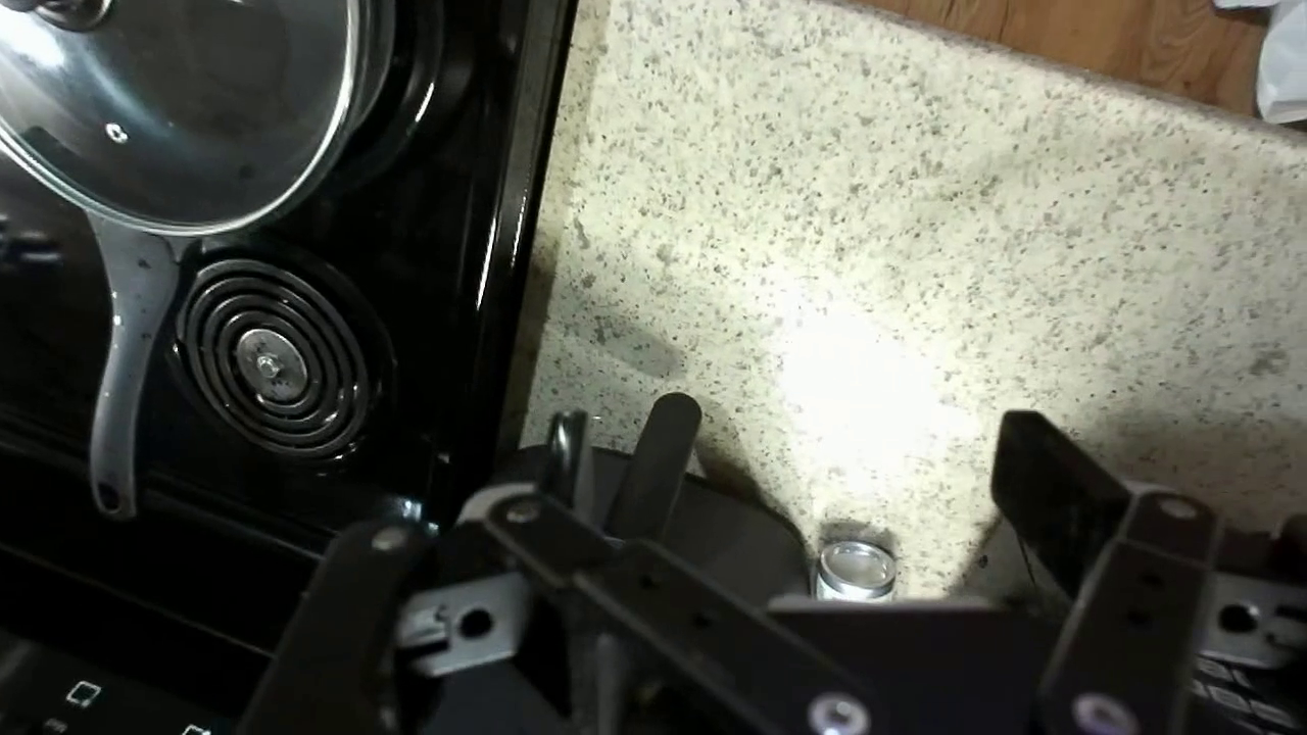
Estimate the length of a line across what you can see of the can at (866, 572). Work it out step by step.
True size ≈ 5.5 cm
Endpoints: (816, 569), (896, 574)
Apparent size = √((896 − 816)² + (574 − 569)²) = 80 px
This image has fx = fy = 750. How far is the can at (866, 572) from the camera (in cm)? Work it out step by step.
Depth = focal length × true size ÷ apparent size = 750 × 5.5 ÷ 80 = 51.6 cm
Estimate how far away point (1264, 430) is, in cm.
42.8
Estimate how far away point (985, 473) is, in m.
0.483
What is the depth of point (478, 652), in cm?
11.5
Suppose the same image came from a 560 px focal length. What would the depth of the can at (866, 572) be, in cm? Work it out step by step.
Depth = focal length × true size ÷ apparent size = 560 × 5.5 ÷ 80 = 38.5 cm
